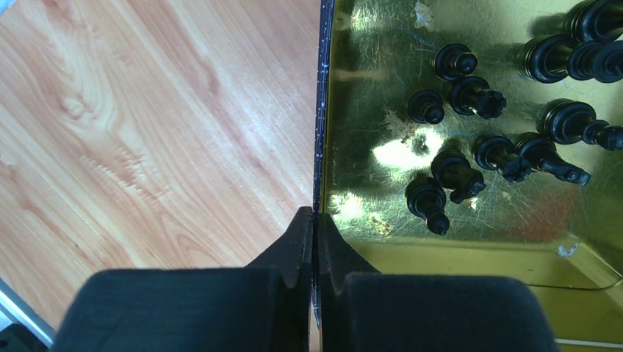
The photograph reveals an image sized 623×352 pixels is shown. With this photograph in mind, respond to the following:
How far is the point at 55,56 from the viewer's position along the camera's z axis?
0.200m

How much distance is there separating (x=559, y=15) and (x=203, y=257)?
24.8 cm

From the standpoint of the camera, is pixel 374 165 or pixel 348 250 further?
pixel 374 165

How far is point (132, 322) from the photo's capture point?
30mm

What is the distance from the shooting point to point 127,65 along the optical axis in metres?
0.197

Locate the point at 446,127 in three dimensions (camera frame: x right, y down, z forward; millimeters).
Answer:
(61, -25, 149)

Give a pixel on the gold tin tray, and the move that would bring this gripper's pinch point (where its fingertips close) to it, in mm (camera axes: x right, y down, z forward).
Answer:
(375, 88), offset (27, -60, -5)

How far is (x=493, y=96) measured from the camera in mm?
130

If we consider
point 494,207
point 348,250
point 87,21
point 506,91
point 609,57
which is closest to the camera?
point 348,250

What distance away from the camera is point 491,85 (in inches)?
5.58

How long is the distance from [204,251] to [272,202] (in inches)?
2.65

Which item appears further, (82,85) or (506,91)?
(82,85)

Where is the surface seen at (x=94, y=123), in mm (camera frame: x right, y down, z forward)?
(-150, -38, 211)

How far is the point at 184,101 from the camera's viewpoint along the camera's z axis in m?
0.199

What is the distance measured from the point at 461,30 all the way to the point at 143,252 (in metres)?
0.250

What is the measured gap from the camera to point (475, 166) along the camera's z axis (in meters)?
0.155

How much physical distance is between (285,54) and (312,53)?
1.6 cm

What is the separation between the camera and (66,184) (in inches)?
8.98
